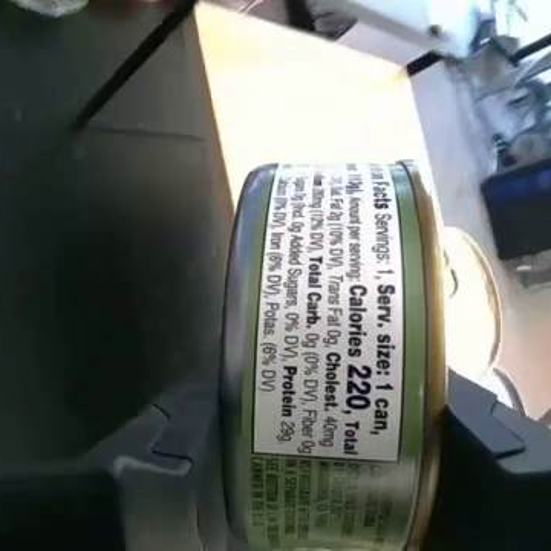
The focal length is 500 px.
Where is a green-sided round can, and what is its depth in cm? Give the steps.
Position in the image: (332, 391)
Edges: (224, 355), (443, 355)
Span in the image = 443 − 224 = 219 px
Actual span ≈ 3.3 cm
Depth = focal length × actual span / span in the image = 500 × 3.3 / 219 = 7.5 cm
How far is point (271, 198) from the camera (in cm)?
8.6
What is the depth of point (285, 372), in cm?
7.4
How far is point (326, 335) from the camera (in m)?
0.07
